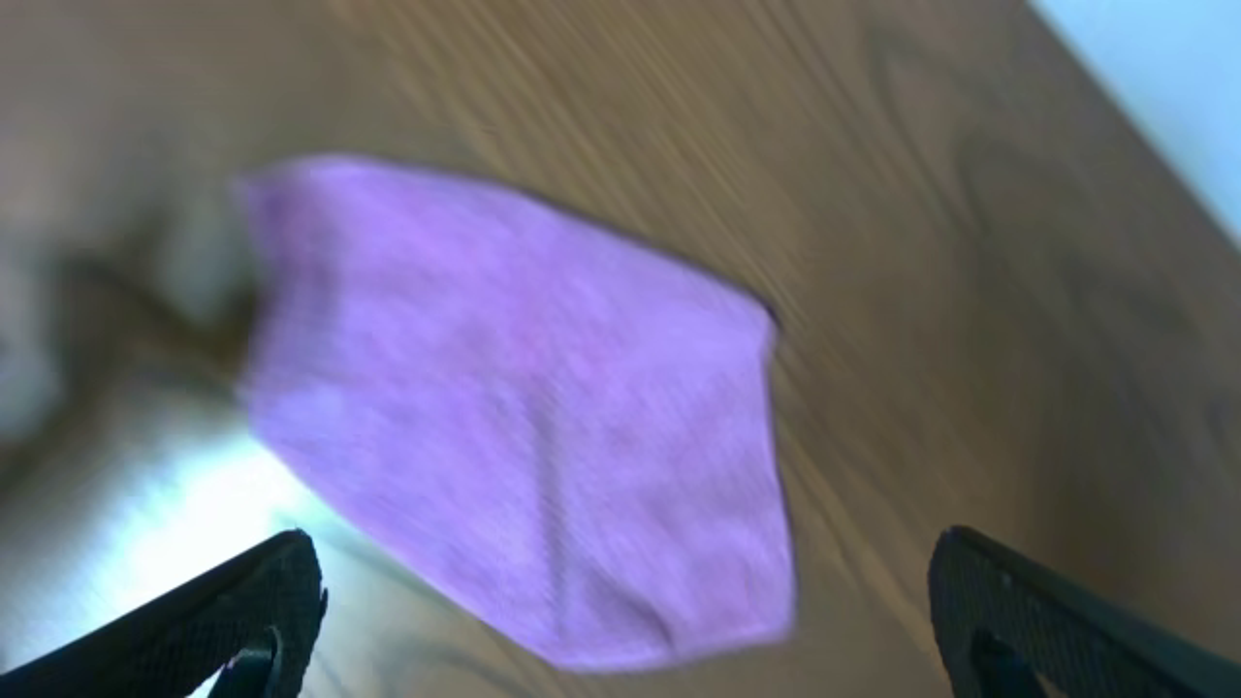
(1) Would you mind estimating how wide the cloth at x=507, y=396 is? (in cm)
Solution: 29.7 cm
